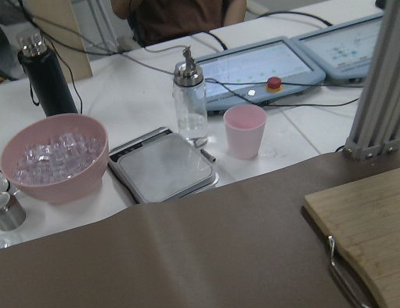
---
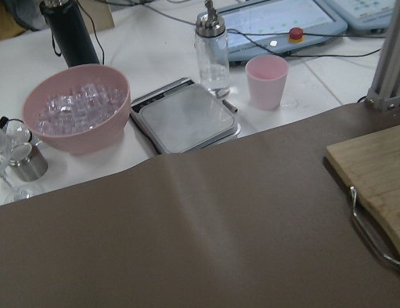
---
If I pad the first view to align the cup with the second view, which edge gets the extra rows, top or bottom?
bottom
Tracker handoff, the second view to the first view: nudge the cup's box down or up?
down
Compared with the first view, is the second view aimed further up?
no
